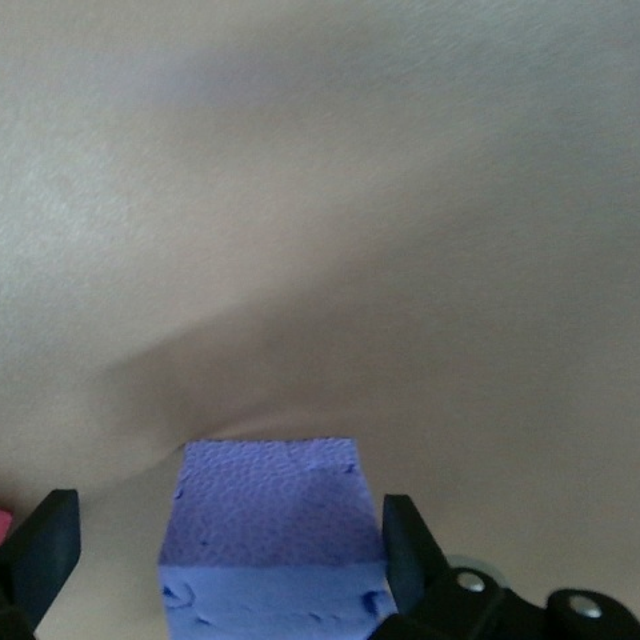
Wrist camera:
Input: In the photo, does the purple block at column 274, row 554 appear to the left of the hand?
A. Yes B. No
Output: B
